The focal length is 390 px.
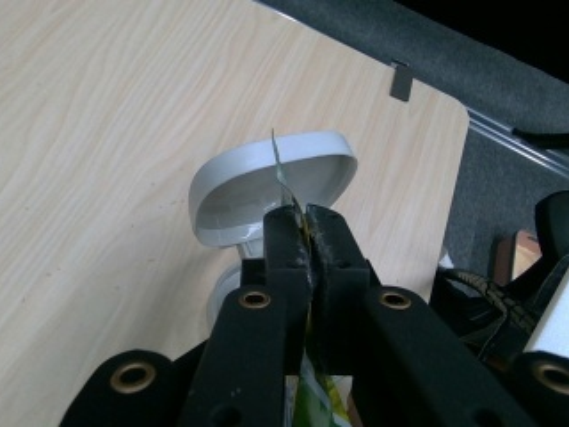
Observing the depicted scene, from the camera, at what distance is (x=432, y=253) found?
35.7 cm

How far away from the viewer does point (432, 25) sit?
148.8cm

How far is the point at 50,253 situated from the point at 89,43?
20.6 cm

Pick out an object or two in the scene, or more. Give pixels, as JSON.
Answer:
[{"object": "bag", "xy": [283, 182]}]

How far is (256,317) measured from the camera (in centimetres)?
6.7

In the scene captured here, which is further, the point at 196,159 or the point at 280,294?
the point at 196,159

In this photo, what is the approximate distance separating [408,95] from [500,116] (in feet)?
3.847

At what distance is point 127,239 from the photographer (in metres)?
0.295

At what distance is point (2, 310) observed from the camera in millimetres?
257

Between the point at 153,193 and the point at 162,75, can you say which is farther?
the point at 162,75

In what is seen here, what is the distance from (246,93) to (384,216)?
177 mm

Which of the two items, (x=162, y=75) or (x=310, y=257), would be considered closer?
(x=310, y=257)

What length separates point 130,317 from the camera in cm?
27.5

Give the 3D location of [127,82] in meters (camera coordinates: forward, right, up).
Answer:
(0.349, -0.145, 0.121)

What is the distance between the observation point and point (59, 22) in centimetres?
35.7

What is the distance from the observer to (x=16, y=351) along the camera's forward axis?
0.819 feet

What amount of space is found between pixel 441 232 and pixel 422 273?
0.159ft

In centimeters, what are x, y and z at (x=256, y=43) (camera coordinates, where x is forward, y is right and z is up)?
(40.3, -2.9, 17.8)
